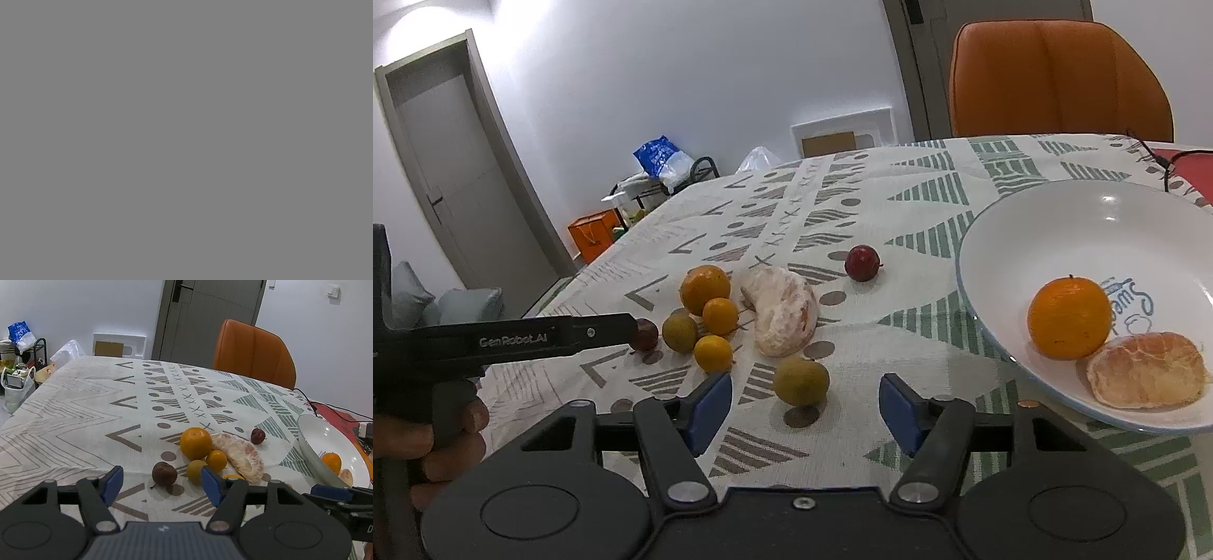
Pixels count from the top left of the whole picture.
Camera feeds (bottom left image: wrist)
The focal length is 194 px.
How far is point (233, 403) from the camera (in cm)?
37.0
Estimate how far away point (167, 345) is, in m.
1.624
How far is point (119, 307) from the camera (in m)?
1.378
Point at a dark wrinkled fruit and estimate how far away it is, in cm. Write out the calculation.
Position in the image: (164, 473)
Edges: (154, 465), (172, 483)
Span in pixels = √((172 − 154)² + (483 − 465)²) = 25 px
True span ≈ 2.6 cm
Depth = focal length × true span / span in pixels = 194 × 2.6 / 25 = 20.2 cm
